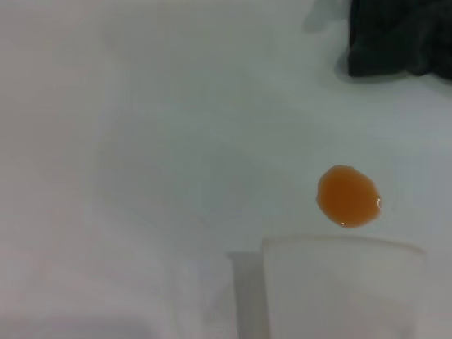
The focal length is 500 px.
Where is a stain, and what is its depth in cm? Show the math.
Pixel: (349, 196)
Edge pixels: (324, 173), (371, 221)
Apparent size = sqrt((371 - 324)^2 + (221 - 173)^2) = 67 px
Real size: about 3.7 cm
Distance = focal length * real size / apparent size = 500 * 3.7 / 67 = 27.6 cm
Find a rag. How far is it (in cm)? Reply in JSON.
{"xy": [422, 26], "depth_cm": 32.8}
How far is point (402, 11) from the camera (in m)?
0.34
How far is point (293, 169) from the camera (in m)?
0.29
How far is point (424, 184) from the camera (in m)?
0.30
